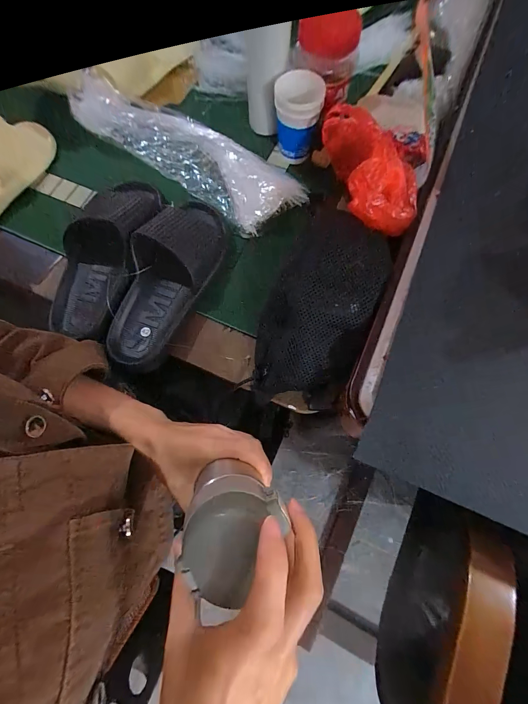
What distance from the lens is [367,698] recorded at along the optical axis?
81.0cm

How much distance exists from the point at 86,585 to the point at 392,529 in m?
1.026

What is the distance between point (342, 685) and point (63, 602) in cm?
108.7

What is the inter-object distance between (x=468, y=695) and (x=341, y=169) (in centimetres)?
75.4

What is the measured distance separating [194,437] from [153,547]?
0.199 metres

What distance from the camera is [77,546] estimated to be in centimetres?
19.4

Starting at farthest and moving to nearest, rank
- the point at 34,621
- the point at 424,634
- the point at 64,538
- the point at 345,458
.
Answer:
the point at 345,458 > the point at 424,634 > the point at 64,538 > the point at 34,621

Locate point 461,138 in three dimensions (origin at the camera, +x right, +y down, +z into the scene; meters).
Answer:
(0.261, -0.283, 0.393)

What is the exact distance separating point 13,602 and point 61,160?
24.72 inches

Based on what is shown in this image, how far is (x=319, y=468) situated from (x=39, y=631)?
3.188ft

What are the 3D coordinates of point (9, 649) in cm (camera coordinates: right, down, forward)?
(-12.6, 14.7, 14.7)

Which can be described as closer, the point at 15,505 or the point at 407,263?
the point at 15,505

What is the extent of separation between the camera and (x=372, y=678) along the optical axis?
0.823 m

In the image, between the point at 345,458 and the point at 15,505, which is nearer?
the point at 15,505

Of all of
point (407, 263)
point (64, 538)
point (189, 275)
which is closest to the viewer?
point (64, 538)

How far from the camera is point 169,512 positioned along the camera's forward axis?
42.0 centimetres

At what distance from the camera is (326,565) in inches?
35.90

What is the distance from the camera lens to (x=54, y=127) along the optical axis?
19.66 inches

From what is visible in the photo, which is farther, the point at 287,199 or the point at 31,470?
the point at 287,199

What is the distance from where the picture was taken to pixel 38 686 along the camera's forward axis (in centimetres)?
14.9

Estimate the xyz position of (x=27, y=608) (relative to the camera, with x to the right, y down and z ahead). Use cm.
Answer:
(-12.7, 13.8, 16.0)

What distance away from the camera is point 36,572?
17.1 centimetres

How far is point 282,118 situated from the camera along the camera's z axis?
52.1 centimetres
